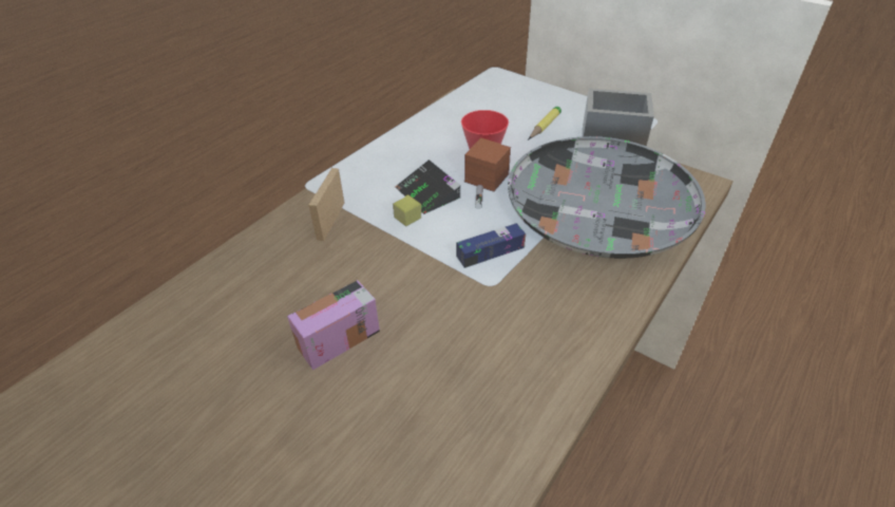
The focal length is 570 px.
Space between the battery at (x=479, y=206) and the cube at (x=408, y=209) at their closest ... 3.1 inches
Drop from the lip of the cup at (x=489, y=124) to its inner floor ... 1.8 inches
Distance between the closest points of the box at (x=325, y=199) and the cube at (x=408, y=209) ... 3.1 inches
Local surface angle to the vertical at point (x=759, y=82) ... 0°
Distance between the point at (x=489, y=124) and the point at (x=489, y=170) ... 5.3 inches
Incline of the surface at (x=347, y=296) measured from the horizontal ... 0°
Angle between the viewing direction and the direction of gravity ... 47°
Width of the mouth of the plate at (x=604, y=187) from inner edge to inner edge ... 10.1 inches
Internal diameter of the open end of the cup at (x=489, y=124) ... 2.8 inches
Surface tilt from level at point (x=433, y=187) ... 21°
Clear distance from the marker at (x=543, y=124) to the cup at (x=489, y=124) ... 1.8 inches
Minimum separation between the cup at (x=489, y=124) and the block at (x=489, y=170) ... 0.2 inches
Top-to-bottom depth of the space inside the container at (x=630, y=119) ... 2.4 inches
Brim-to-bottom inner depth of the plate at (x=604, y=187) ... 1.2 inches
